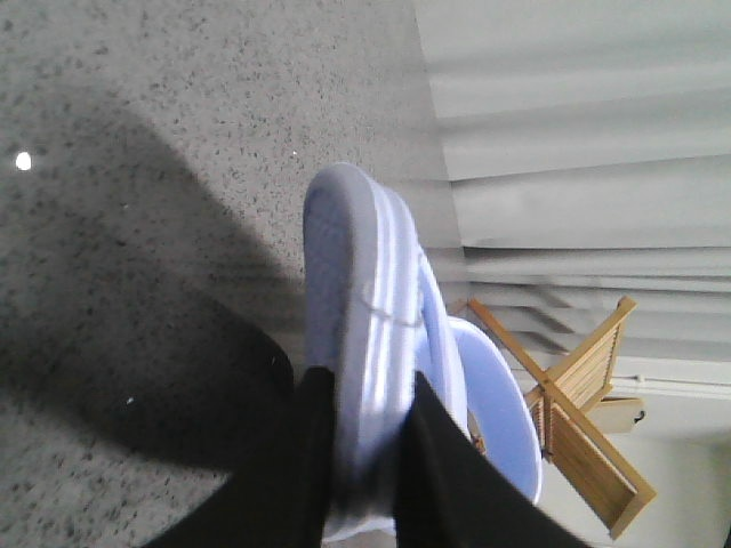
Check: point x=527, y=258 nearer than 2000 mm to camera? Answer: Yes
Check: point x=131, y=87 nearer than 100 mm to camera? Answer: No
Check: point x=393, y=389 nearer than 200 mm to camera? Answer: Yes
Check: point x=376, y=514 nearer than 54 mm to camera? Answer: No
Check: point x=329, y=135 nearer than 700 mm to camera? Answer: Yes
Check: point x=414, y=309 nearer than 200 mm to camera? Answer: Yes
